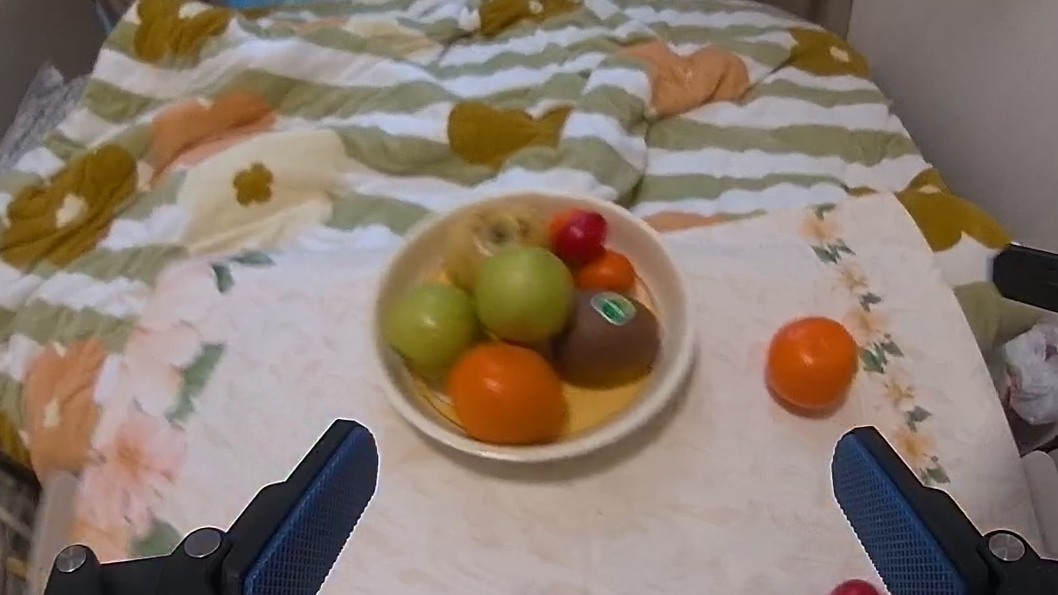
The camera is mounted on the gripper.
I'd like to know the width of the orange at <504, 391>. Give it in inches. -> 2.4
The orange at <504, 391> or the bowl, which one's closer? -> orange
